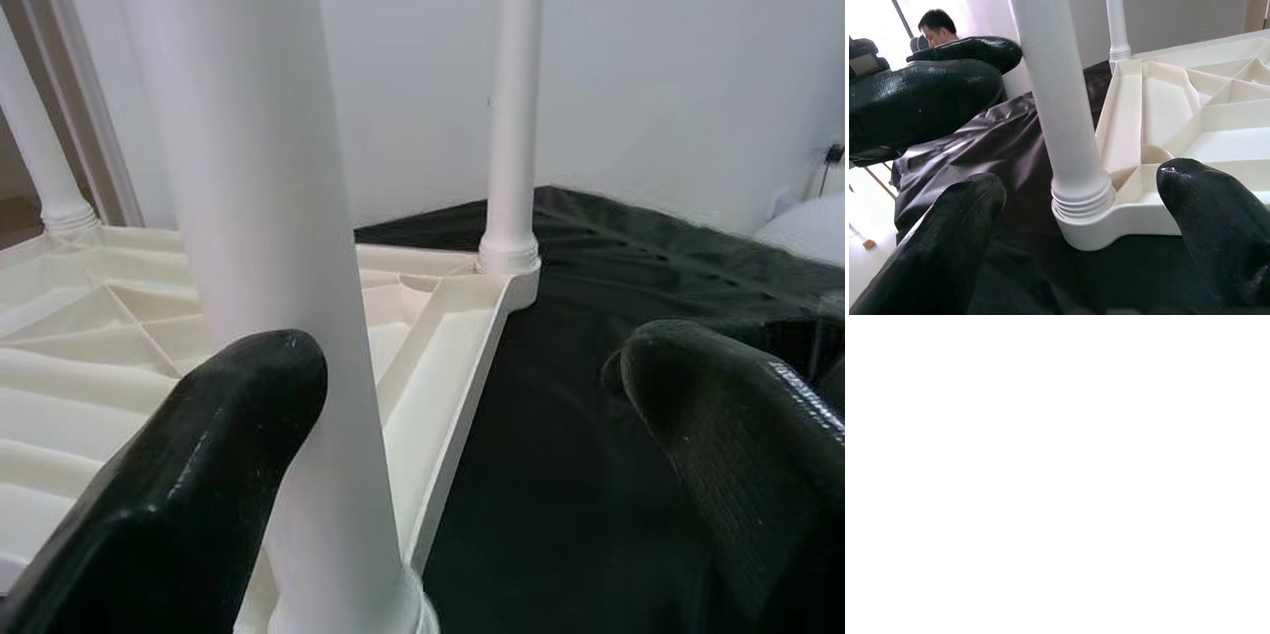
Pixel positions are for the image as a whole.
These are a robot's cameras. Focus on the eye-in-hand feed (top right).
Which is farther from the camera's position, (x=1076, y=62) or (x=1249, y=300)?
(x=1076, y=62)

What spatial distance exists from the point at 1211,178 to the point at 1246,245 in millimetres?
23

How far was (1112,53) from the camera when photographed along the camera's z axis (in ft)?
1.729

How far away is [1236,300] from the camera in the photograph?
0.200ft

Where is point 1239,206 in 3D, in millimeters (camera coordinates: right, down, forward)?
(46, 13, 67)

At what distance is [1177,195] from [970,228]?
0.213 ft

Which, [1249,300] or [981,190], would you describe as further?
[981,190]

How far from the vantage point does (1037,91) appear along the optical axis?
0.531 ft

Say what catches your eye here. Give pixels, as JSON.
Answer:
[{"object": "threaded socket", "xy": [1082, 203]}, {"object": "person", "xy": [941, 23]}]

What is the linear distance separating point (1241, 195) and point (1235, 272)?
0.79 inches

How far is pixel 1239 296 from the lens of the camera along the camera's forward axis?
2.40 inches

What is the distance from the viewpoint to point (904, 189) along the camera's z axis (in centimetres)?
38.9

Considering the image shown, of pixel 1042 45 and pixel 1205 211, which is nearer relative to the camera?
pixel 1205 211

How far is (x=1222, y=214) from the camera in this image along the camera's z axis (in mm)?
68

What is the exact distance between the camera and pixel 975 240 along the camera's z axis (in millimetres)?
74

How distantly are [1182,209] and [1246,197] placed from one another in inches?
0.75

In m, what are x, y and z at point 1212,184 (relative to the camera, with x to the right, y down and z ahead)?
(0.044, 0.009, 0.076)

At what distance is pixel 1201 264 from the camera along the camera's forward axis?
76mm
